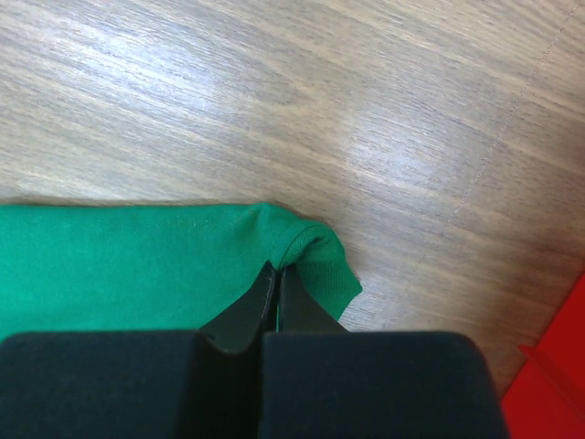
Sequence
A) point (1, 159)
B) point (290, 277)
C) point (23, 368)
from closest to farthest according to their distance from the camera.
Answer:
point (23, 368) < point (290, 277) < point (1, 159)

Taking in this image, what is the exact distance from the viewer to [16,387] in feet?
0.103

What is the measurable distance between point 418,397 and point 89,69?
0.507 ft

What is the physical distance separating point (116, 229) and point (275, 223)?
6.7 cm

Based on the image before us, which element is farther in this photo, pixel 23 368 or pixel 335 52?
pixel 335 52

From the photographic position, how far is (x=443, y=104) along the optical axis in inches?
5.23

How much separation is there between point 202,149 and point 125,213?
0.043 metres

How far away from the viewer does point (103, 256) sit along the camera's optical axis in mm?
153

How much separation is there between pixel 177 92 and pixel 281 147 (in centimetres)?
4.4

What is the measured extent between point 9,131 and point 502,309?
220mm

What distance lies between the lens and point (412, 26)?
125 mm

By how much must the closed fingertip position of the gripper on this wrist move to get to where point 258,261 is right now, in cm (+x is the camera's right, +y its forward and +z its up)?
(-0.9, 0.2, 0.3)

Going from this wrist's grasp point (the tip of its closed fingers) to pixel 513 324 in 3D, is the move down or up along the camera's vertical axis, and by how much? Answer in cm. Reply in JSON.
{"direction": "down", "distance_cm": 2.6}

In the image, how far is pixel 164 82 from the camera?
0.442 feet

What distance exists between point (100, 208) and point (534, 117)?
0.175 meters

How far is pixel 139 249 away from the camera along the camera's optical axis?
0.152 metres

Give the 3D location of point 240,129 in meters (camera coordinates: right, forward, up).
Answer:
(-0.021, 0.139, 0.036)

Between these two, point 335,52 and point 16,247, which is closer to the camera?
point 335,52

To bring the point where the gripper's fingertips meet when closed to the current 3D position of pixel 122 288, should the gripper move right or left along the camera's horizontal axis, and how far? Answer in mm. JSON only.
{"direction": "left", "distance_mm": 70}

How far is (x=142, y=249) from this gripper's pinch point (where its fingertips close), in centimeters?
5.9

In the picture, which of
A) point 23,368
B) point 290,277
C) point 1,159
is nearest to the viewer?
point 23,368

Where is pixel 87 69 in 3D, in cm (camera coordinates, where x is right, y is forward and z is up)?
(-7.9, 13.4, 5.7)

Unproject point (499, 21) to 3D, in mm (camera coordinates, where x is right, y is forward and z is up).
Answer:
(71, 124, 70)

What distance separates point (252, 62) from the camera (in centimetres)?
13.1

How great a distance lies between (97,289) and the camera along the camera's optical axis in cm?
15.9

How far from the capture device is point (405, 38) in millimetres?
127
